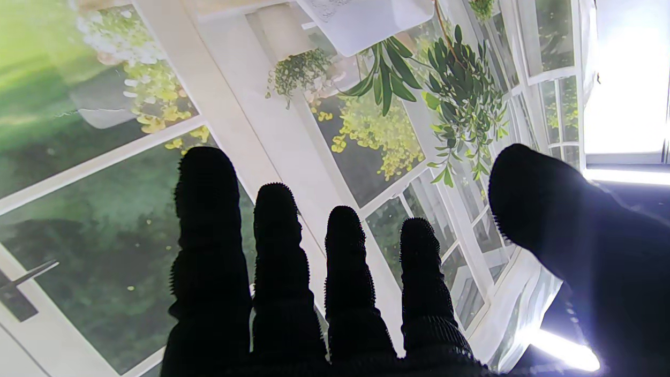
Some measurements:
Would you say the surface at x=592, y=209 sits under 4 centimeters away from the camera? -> No.
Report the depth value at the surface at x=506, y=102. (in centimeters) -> Roughly 74.6 centimeters.
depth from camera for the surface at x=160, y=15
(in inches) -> The depth is 12.8 inches.
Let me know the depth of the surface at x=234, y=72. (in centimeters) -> I'd estimate 36.7 centimeters.
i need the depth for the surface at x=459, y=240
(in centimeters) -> Its depth is about 59.4 centimeters.
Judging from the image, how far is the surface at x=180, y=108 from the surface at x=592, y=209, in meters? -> approx 0.366 meters
